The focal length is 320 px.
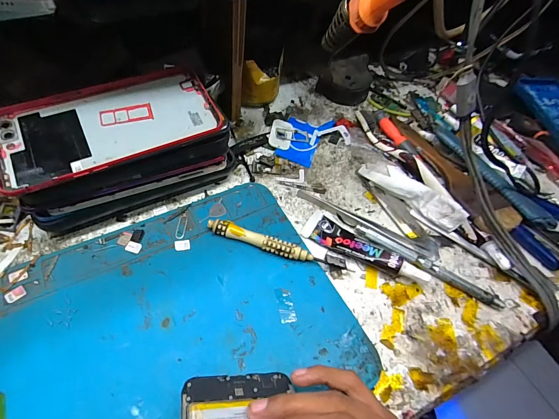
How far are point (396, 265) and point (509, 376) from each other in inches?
49.02

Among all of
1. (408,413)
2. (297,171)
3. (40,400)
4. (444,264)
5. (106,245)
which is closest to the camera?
(40,400)

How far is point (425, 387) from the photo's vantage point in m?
0.235

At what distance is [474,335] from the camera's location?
10.44 inches

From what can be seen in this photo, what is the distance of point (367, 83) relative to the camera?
0.406 meters

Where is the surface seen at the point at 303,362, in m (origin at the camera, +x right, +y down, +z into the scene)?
(0.017, 0.110, 0.230)

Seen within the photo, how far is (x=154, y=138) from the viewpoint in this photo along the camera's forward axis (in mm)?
230

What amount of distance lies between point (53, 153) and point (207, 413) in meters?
0.197

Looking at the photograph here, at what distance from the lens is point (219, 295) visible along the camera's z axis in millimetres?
249

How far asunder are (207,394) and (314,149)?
25.8 cm

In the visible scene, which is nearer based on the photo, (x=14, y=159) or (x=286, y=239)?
(x=14, y=159)

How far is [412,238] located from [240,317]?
0.576 ft

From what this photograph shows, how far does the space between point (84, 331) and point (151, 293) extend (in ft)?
0.171

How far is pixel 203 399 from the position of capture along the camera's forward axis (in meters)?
0.188

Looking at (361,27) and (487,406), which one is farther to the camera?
(487,406)

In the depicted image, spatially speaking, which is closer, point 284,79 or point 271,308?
point 271,308

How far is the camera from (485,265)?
0.302 meters

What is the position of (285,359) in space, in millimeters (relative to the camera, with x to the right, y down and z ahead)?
(4, 108, 230)

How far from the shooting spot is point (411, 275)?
27.1 centimetres

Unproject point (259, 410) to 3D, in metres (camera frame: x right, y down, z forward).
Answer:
(-0.012, 0.113, 0.177)

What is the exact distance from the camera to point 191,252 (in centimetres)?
26.6

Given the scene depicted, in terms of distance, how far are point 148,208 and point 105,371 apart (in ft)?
0.444

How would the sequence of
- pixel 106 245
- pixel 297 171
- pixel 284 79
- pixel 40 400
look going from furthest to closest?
1. pixel 284 79
2. pixel 297 171
3. pixel 106 245
4. pixel 40 400
